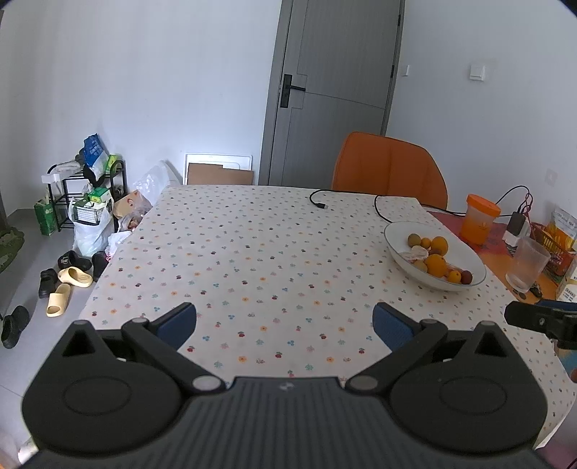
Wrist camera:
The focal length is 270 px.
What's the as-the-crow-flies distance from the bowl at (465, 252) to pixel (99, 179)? 1936 mm
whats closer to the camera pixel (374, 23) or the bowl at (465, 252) the bowl at (465, 252)
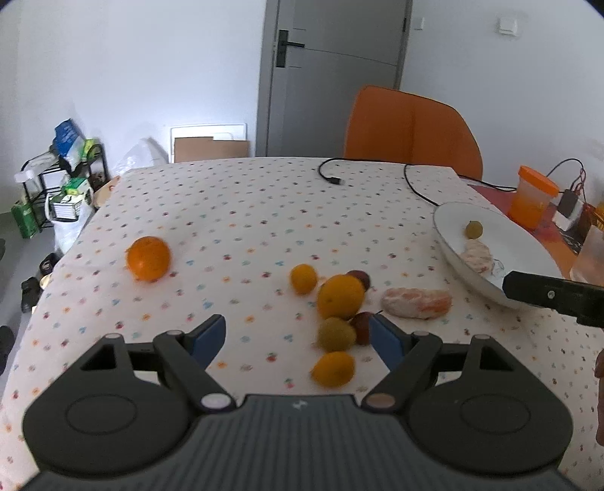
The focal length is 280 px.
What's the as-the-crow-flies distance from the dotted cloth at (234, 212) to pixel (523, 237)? 417 mm
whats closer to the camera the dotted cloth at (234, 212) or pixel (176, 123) the dotted cloth at (234, 212)
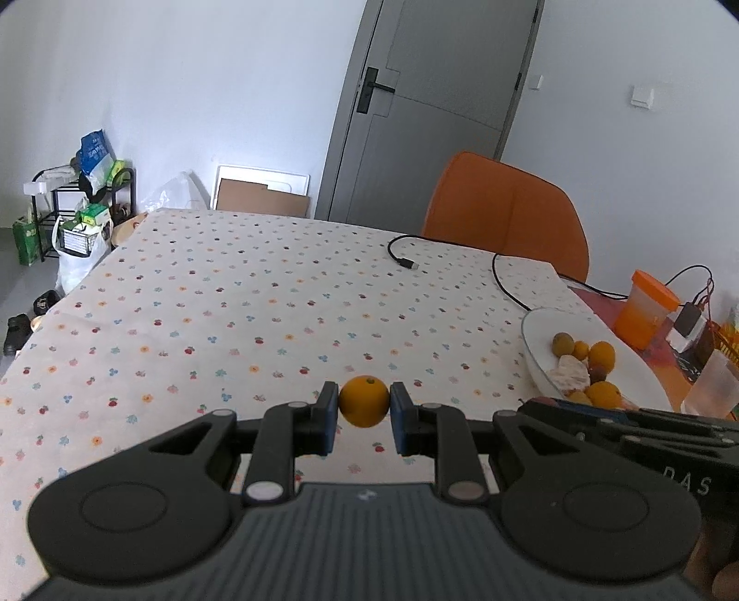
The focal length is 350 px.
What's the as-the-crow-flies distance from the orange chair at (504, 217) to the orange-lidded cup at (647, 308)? 425 mm
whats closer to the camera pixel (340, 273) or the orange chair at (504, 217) pixel (340, 273)
